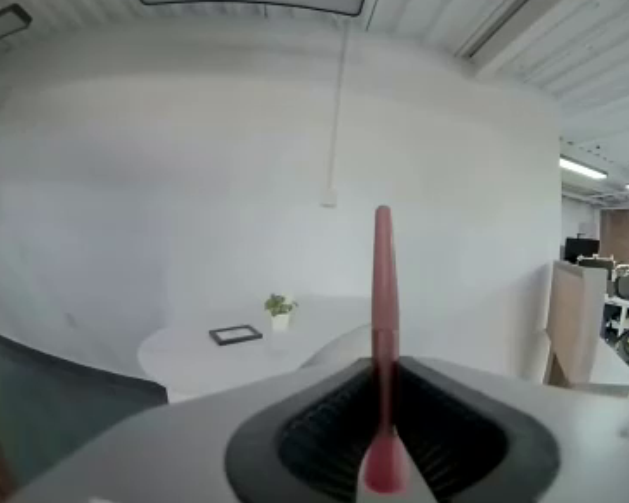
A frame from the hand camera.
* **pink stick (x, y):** (x=381, y=298)
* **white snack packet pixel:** Not in view
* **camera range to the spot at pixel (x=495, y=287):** 5.2 feet
